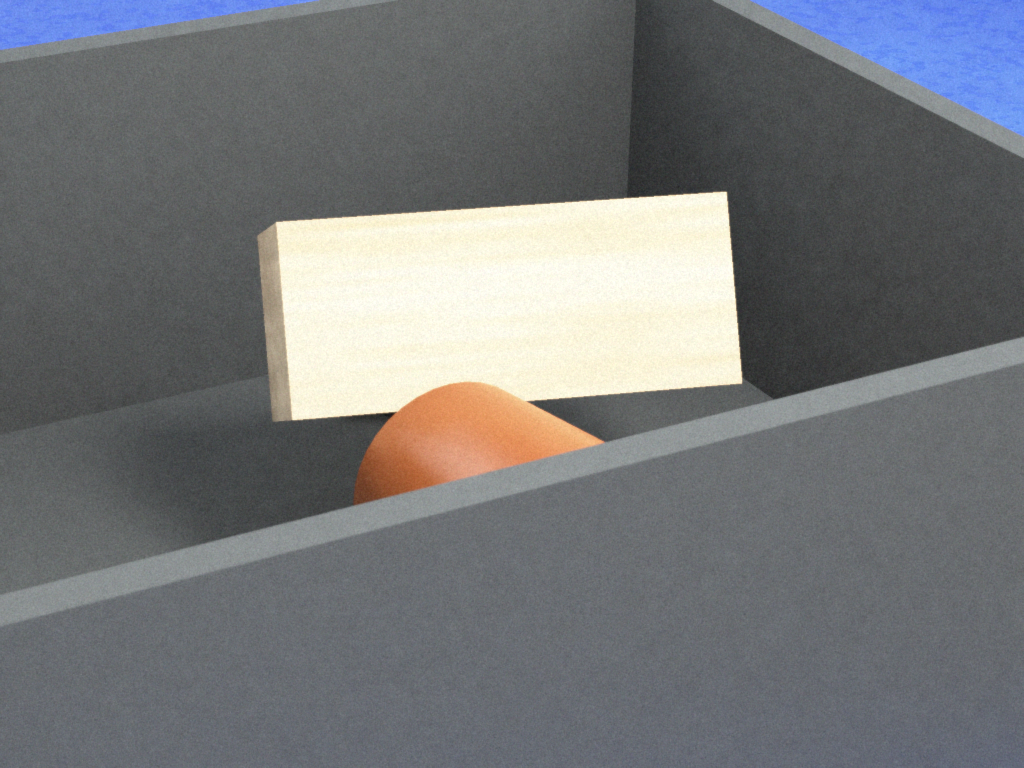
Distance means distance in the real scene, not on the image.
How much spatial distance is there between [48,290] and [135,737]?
1.007 ft

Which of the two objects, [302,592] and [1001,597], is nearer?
[302,592]

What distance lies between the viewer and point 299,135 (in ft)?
2.734

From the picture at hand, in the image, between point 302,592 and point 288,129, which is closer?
point 302,592

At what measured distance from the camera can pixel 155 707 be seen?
526 mm

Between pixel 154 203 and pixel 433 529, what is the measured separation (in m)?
0.300

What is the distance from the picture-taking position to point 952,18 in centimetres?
120.7

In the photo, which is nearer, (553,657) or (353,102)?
(553,657)

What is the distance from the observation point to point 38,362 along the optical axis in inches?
32.22

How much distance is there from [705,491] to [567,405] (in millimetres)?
272

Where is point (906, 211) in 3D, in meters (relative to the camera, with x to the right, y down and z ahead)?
(0.112, -0.049, 0.775)

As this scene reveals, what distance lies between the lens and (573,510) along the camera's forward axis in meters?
0.560

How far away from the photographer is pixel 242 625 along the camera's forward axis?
0.529 m

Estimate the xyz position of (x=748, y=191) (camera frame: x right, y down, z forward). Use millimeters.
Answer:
(73, -60, 843)

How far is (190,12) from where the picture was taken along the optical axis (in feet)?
3.904

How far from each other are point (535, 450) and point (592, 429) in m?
0.173

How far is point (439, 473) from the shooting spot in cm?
67.2
